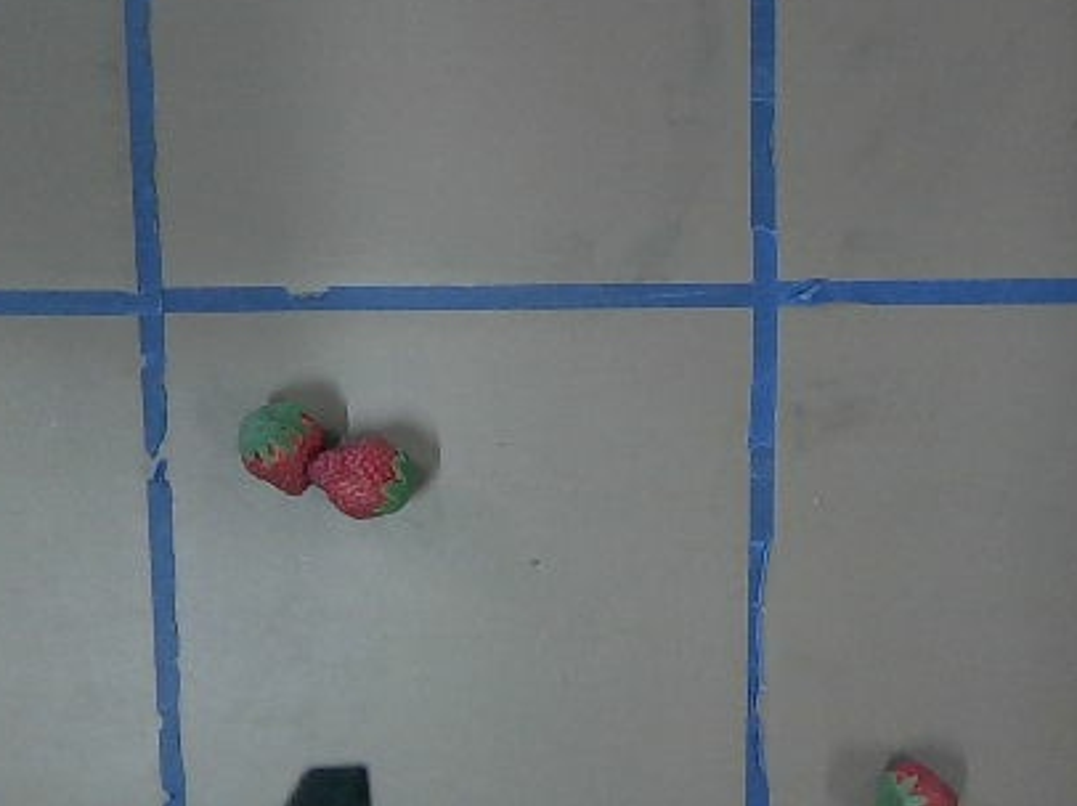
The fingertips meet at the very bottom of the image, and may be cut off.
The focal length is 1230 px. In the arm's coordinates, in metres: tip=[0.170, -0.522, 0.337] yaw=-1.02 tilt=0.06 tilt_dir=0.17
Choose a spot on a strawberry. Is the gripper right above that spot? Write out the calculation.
Strawberry: pixel (367, 475)
Where the gripper would land: (666, 452)
Gap right in the image ≈ -0.114 m
Gap up in the image ≈ -0.002 m
Image right, in the arm's axes = (cos(yaw), sin(yaw)) = (cos(-1.02), sin(-1.02)) = (0.523, -0.852)
Image up, in the arm's axes = (-sin(yaw), cos(yaw)) = (0.852, 0.523)
Move = gap right × image right + gap up × image up = -0.114 × (0.523, -0.852) + (-0.002) × (0.852, 0.523) = (-0.061, 0.096) m
Goal = tip + move = (0.170, -0.522) + (-0.061, 0.096) = (0.109, -0.426) m
Distance to move = √((-0.061)² + 0.096²) = 0.114 m
Lined up (within 0.02 m)? 0.114 ≥ 0.02, so no
